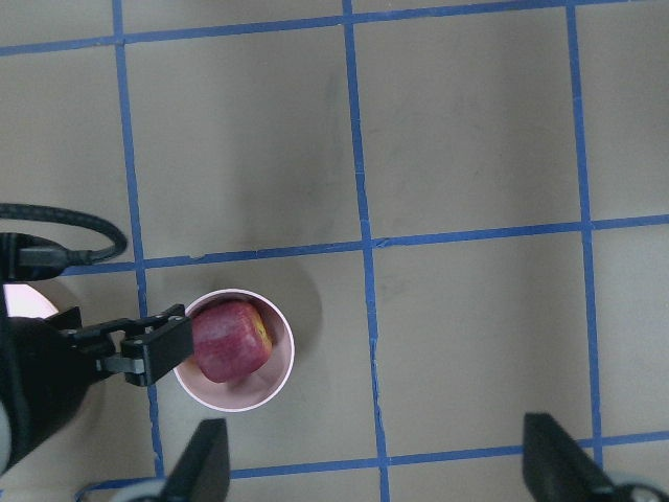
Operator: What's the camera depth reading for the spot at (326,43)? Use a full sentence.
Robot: The camera is separated from the spot at (326,43) by 505 mm.
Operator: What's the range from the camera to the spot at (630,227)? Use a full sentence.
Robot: By my estimate, the spot at (630,227) is 516 mm from the camera.
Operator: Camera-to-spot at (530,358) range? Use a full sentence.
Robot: By my estimate, the spot at (530,358) is 521 mm from the camera.
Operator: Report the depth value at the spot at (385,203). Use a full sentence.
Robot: By my estimate, the spot at (385,203) is 513 mm from the camera.
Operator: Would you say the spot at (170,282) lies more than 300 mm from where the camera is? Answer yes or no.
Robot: yes
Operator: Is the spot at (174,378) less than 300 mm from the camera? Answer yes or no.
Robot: no
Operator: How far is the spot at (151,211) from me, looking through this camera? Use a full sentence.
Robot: The spot at (151,211) is at a depth of 511 mm.
